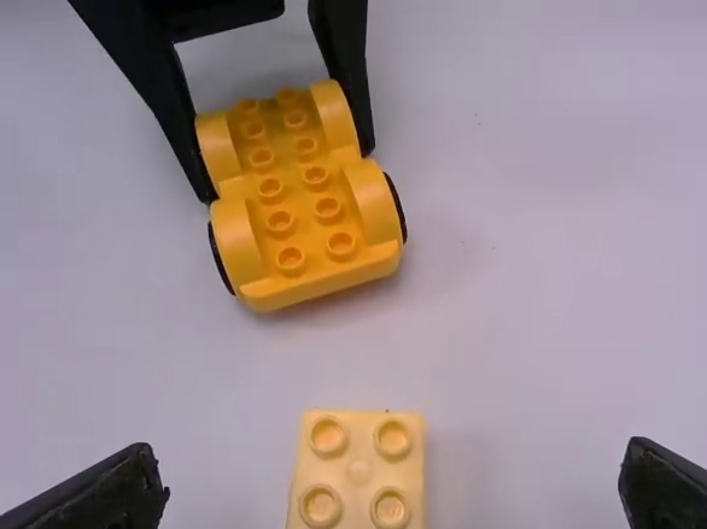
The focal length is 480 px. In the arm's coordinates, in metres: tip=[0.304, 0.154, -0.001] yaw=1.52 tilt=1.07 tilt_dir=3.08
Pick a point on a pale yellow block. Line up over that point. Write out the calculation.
Pale yellow block: pixel (357, 505)
Going straight down, the gripper lands at: (391, 488)
Offset right in the picture ~ -0.007 m
Offset up in the picture ~ -0.003 m
Picture right, in the arm's axes = (cos(yaw), sin(yaw)) = (cos(1.52), sin(1.52)) = (0.051, 0.999)
Picture up, in the arm's axes = (-sin(yaw), cos(yaw)) = (-0.999, 0.051)
Move = offset right * picture right + offset up * picture up = -0.007 * (0.051, 0.999) + (-0.003) * (-0.999, 0.051) = (0.003, -0.007) m
New position = tip + move = (0.304, 0.154) + (0.003, -0.007) = (0.307, 0.147) m
Distance to move = sqrt(0.003**2 + (-0.007)**2) = 0.008 m
Already lined up (within 0.02 m)? 0.008 < 0.02, so yes
